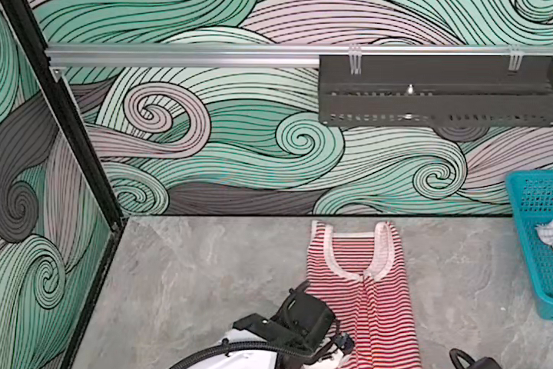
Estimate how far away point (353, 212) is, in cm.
126.5
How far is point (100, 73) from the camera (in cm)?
101.4
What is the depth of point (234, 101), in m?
1.061
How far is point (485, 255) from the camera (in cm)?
117.5
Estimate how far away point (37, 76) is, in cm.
97.9
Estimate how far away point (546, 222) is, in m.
1.196
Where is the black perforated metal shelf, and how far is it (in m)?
(514, 88), 0.970 m
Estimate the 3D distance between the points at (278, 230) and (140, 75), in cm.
40.3
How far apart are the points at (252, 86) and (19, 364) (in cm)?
62.9
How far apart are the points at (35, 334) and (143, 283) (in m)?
0.213
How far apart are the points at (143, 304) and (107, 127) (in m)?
0.356
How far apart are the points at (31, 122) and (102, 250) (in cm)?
34.3
